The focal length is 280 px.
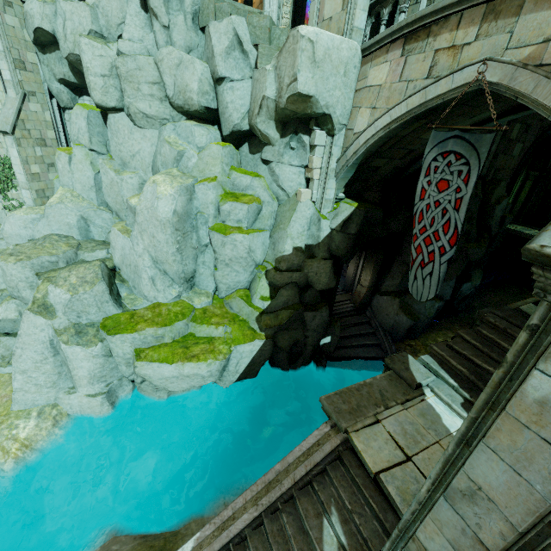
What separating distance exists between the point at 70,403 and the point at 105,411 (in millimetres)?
1288

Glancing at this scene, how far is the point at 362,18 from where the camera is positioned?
881 centimetres

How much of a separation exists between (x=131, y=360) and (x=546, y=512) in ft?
37.7

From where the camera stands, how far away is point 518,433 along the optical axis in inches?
79.4

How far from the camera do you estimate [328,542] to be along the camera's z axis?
4781mm

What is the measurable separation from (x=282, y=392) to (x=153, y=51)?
1564cm

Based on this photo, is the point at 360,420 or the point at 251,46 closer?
the point at 360,420

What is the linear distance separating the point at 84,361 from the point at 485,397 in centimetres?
1159

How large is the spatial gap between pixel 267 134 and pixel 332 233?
472 centimetres

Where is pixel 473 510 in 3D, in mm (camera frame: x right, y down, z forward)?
(1725, 2047, 2395)

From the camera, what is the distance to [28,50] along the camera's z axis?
13.0 meters

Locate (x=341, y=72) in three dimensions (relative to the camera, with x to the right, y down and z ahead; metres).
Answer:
(2.10, -6.47, 8.80)

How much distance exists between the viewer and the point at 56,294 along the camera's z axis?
9898 mm

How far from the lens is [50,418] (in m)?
10.1

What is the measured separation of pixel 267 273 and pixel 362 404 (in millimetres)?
7149

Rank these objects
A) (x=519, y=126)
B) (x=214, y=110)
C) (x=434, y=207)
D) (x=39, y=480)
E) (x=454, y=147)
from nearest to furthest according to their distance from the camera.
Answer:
(x=454, y=147) < (x=434, y=207) < (x=39, y=480) < (x=214, y=110) < (x=519, y=126)

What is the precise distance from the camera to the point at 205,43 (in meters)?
10.7

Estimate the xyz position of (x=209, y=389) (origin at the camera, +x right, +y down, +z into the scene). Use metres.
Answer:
(-3.06, 5.31, 12.82)

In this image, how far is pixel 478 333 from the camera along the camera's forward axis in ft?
25.4

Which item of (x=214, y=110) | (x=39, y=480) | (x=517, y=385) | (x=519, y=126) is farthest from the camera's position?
(x=519, y=126)

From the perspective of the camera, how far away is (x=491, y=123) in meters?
9.01
